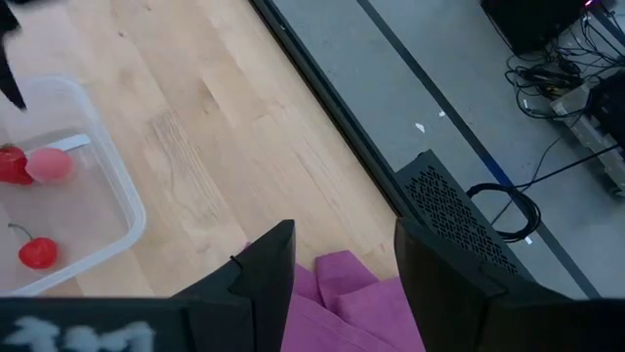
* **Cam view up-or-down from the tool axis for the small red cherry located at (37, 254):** down
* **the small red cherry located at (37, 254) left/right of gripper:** left
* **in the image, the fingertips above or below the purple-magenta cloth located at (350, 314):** above
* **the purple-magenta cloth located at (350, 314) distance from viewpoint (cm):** 28
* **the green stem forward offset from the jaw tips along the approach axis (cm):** 14
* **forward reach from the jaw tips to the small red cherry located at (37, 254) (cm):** 12
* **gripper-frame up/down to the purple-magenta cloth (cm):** 15 down
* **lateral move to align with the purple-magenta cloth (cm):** 2 to the right
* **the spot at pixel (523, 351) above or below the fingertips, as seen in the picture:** below
